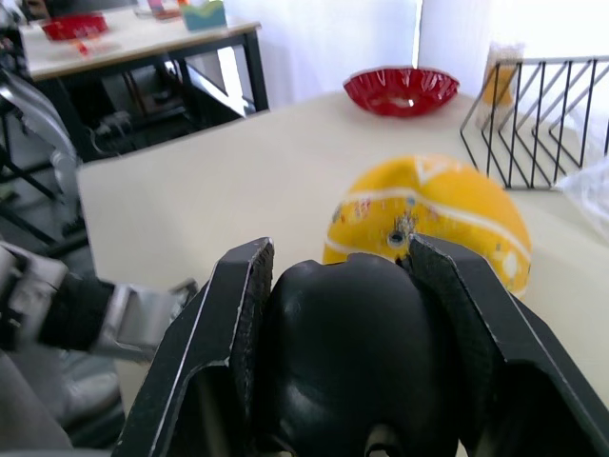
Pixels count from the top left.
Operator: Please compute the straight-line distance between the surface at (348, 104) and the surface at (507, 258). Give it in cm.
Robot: 63.3cm.
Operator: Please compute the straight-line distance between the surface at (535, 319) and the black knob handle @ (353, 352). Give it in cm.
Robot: 3.0cm.
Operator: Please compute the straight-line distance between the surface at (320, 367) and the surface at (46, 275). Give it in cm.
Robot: 31.2cm.
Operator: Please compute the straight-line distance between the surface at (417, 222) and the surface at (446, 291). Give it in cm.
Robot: 22.5cm.
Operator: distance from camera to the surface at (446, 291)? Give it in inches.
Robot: 2.9in.
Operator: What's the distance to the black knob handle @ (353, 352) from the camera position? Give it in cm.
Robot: 6.4cm.
